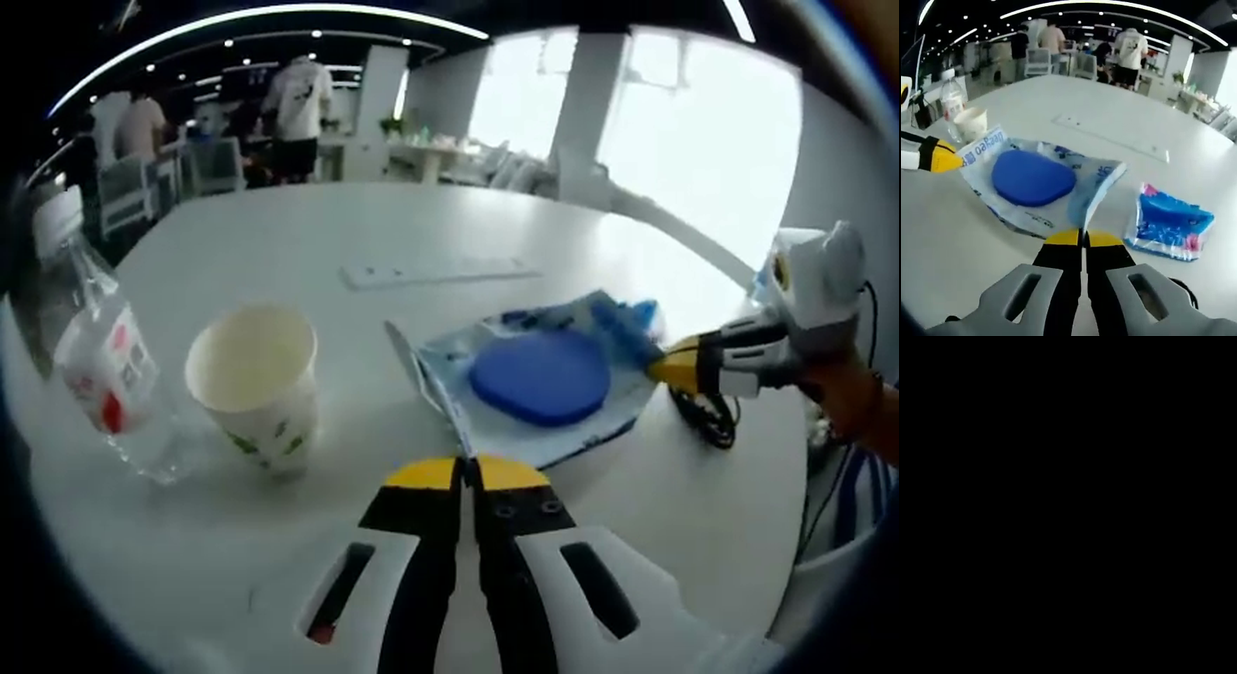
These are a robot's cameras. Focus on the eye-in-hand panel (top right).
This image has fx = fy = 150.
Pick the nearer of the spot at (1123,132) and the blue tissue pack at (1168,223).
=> The blue tissue pack at (1168,223).
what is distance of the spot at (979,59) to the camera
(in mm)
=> About 3090mm.
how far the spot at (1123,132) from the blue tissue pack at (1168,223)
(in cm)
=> About 25.0cm.
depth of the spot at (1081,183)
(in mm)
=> About 158mm.
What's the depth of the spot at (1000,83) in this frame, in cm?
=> About 344.4cm.
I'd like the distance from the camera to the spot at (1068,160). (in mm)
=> About 188mm.
